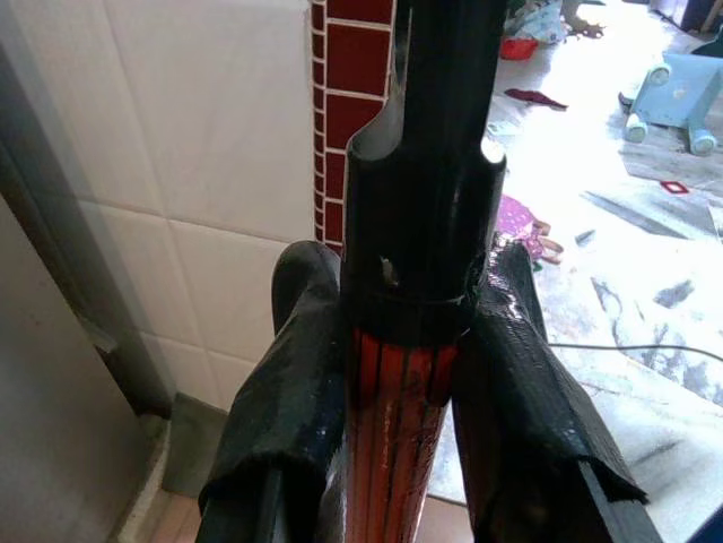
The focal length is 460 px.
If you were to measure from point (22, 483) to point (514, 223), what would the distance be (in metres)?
1.049

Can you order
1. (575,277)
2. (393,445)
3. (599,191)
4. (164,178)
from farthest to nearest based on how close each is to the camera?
(599,191) > (575,277) > (164,178) > (393,445)

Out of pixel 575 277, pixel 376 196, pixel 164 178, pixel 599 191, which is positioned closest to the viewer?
pixel 376 196

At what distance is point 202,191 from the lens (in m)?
0.487

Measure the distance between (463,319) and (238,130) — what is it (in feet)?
1.310

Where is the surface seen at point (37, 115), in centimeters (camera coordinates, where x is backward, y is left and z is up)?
(-47.9, 34.0, 15.9)

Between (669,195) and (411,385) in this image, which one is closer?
(411,385)

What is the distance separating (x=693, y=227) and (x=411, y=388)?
5.408 feet

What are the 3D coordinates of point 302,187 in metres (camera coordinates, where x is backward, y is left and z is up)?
(-0.445, 0.060, 0.079)

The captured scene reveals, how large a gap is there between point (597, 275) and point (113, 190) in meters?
1.137

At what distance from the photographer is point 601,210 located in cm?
143.9

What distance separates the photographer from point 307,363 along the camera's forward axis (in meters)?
0.066

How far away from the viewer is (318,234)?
0.469 m

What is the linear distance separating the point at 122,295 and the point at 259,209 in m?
0.311

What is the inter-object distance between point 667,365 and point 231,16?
1.086 meters

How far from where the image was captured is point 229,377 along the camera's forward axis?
0.736m

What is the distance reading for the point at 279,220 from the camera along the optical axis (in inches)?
18.94

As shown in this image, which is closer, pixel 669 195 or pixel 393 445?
pixel 393 445

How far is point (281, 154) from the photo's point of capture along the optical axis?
42.8 centimetres

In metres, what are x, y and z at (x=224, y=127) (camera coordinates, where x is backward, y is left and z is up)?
(-0.427, 0.130, 0.131)

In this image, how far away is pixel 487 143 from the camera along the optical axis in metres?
0.061

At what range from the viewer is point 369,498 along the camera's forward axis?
0.105 m

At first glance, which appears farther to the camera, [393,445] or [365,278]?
[393,445]
